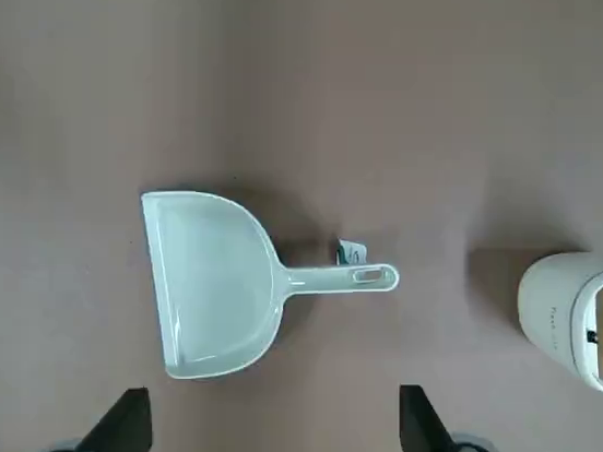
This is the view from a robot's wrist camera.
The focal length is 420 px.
The dustpan @ (217, 283) appears at a camera distance of 53.2cm.
From where the picture was taken, the surface at (351, 162) is about 52.2cm away.
Measured from the camera, the surface at (434, 23) is 51.1cm away.
The photo places the surface at (381, 69) at a depth of 51.4cm.
The photo places the surface at (259, 396) at a depth of 54.4cm.
The vector from the surface at (381, 69) to the dustpan @ (217, 283) has a length of 33.1cm.
